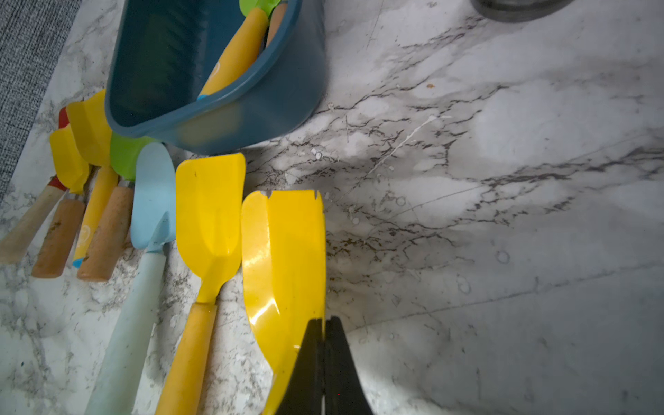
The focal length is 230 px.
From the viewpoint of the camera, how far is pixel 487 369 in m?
0.11

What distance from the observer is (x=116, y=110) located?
17.5 centimetres

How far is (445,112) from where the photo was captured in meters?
0.14

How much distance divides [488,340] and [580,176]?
8.3cm

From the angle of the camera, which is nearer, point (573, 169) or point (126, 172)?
point (573, 169)

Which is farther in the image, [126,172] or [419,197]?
[126,172]

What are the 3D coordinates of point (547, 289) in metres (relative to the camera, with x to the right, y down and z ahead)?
(0.101, 0.037, 0.104)

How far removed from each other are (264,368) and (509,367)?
133 mm

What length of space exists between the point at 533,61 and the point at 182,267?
10.79 inches

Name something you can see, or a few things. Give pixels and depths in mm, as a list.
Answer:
- bench [484, 277]: 114 mm
- yellow handle [101, 197]: 241 mm
- wooden handle [60, 239]: 251 mm

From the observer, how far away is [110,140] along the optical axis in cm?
27.6

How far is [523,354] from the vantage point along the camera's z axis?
102mm

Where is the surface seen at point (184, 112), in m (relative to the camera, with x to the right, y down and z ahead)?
(-0.078, -0.047, 0.131)

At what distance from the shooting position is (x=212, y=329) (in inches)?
6.76

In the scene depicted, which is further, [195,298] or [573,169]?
[195,298]

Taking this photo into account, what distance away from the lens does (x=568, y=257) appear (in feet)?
0.34

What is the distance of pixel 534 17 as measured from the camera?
12.8 cm

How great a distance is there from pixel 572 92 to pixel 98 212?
14.63 inches
